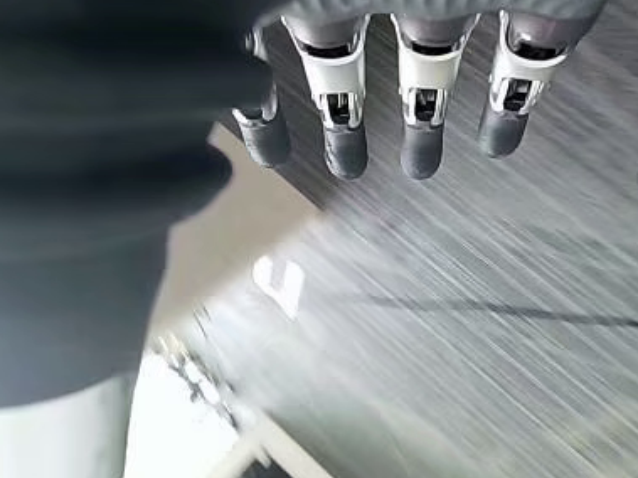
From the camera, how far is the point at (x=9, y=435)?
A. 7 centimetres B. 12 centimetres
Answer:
A. 7 centimetres
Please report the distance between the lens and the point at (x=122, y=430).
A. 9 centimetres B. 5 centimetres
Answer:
A. 9 centimetres
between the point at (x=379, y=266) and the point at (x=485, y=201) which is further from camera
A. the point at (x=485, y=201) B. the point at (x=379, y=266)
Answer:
B. the point at (x=379, y=266)
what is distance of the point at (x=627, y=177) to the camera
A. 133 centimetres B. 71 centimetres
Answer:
B. 71 centimetres
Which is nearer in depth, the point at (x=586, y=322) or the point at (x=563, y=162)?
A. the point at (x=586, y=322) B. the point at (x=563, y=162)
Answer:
B. the point at (x=563, y=162)
